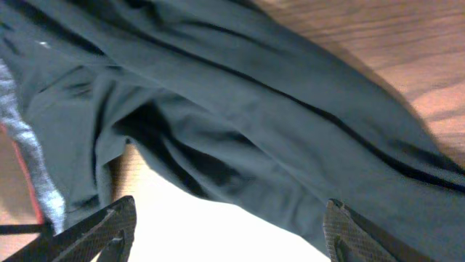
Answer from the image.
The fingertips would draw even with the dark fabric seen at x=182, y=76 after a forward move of 0.144m.
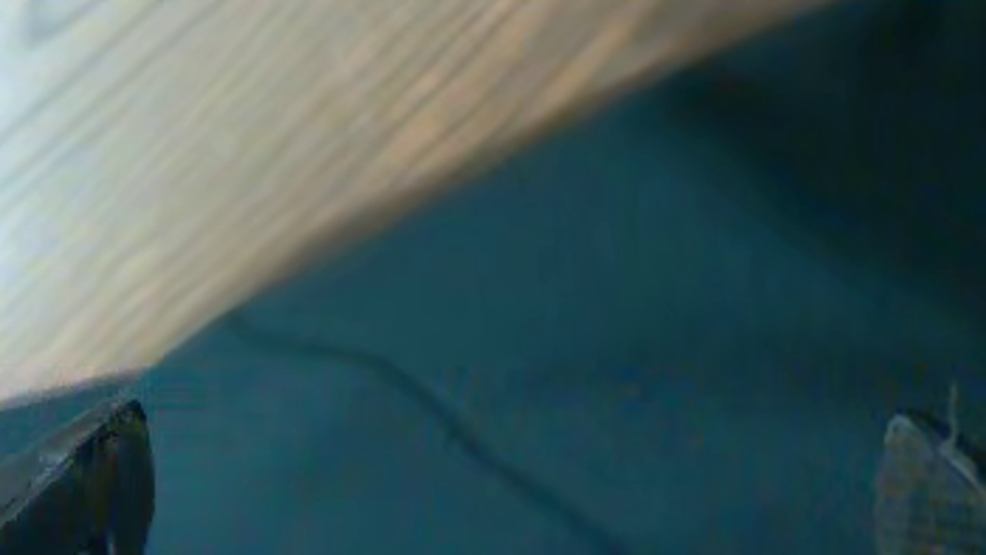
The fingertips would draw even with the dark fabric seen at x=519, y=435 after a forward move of 0.068m.
